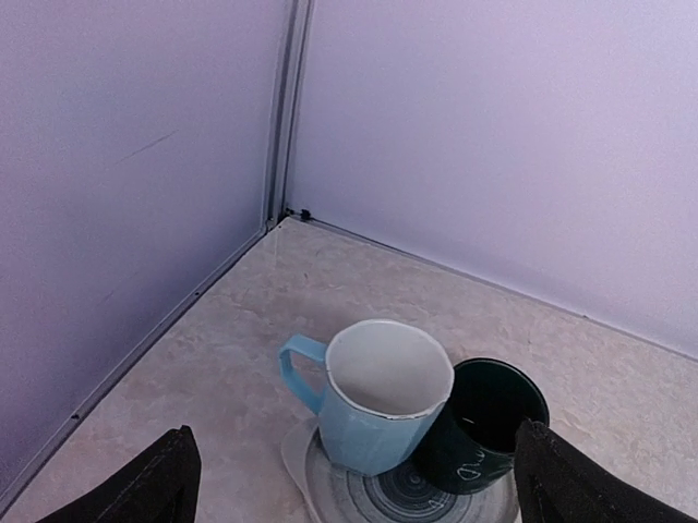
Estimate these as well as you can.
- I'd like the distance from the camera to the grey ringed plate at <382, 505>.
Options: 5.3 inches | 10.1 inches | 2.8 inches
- 10.1 inches
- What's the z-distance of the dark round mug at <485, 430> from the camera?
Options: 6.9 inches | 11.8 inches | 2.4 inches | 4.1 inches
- 11.8 inches
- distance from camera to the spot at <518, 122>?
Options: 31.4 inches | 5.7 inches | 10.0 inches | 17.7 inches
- 17.7 inches
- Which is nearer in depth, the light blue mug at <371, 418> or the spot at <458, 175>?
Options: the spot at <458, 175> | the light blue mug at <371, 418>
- the light blue mug at <371, 418>
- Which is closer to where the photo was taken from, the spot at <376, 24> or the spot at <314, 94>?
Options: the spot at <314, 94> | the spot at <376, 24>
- the spot at <376, 24>
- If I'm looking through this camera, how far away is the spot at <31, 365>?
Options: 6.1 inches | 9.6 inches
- 9.6 inches
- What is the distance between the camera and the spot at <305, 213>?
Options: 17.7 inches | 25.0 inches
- 25.0 inches
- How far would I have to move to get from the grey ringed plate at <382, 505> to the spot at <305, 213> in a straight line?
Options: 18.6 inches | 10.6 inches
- 18.6 inches
